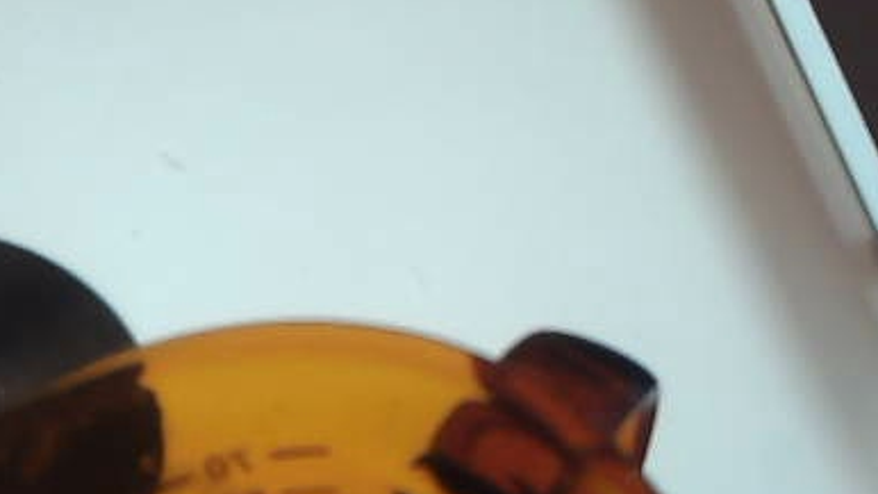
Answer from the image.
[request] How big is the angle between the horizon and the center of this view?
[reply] 47°
